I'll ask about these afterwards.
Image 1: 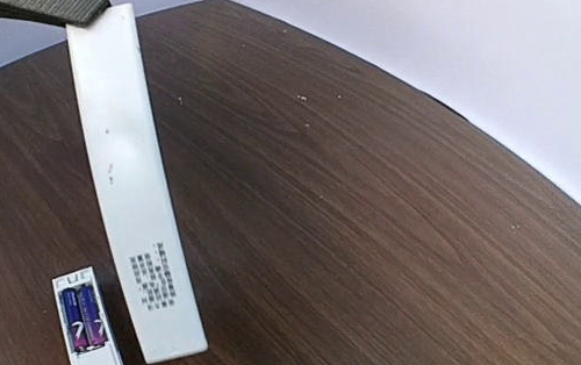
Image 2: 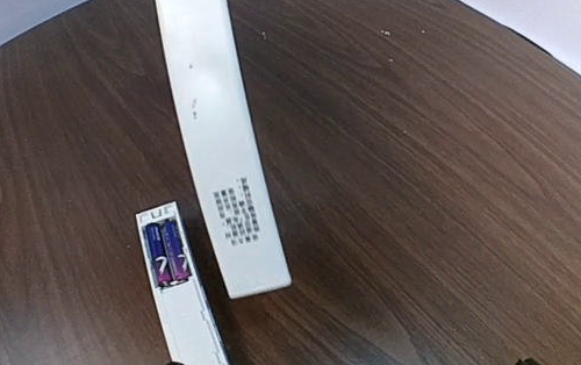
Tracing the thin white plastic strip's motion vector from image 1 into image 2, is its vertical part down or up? up
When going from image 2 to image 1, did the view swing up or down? up
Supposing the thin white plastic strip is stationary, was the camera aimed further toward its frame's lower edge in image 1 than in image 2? no
